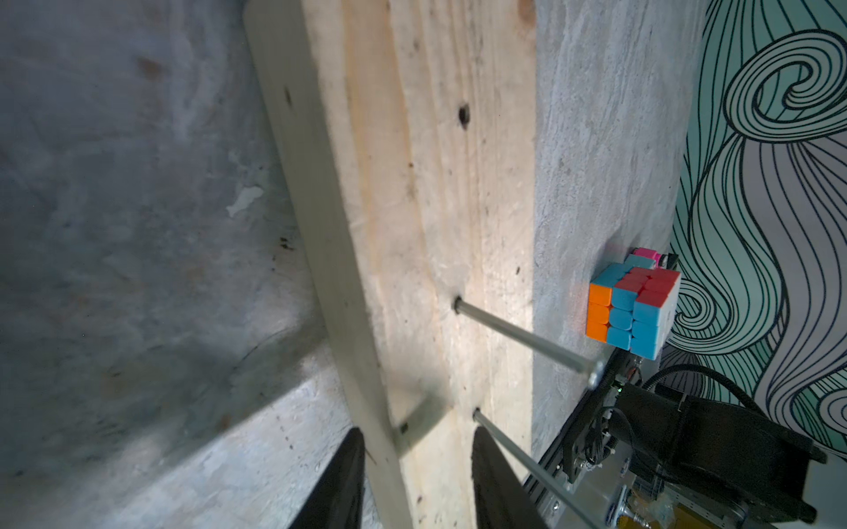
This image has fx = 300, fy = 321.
In the end effector frame, the vertical misalignment between the approach axis and the plank @ column 398, row 87 is nine centimetres up.
Measured left/right from the fingertips, the block @ column 619, row 316 sits eighteen centimetres to the right.
Along where the gripper points, the separation between its tips and the block @ column 619, row 316 is fifteen centimetres.
